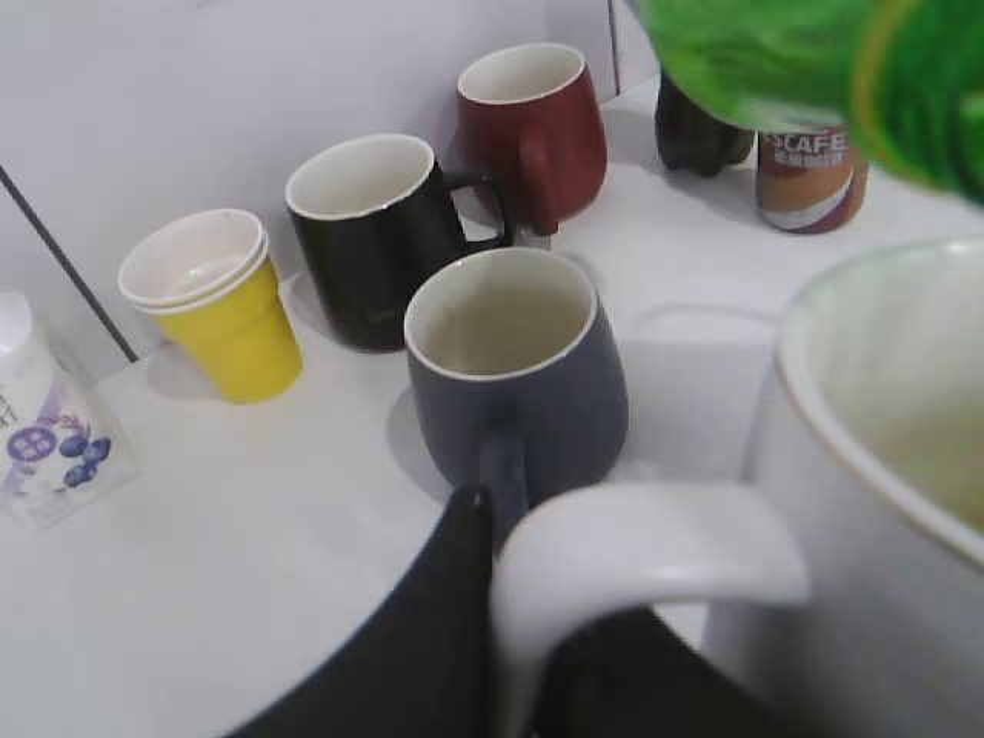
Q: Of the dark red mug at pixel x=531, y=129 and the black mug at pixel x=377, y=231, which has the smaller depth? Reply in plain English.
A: Of the dark red mug at pixel x=531, y=129 and the black mug at pixel x=377, y=231, the lower depth value goes to the black mug.
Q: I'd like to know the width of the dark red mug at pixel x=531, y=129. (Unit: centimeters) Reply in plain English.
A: The real-world width of the dark red mug at pixel x=531, y=129 is close to 8.6 cm.
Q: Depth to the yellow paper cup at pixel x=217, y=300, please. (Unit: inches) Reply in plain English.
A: The depth of the yellow paper cup at pixel x=217, y=300 is 13.9 in.
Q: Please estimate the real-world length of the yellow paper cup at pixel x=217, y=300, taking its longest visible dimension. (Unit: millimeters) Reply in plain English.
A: The estimate for the length of the yellow paper cup at pixel x=217, y=300 is 99 mm.
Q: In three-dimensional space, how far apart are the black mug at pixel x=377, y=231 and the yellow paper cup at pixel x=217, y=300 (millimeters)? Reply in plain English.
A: A straight line from the black mug at pixel x=377, y=231 to the yellow paper cup at pixel x=217, y=300 would be 82 mm long.
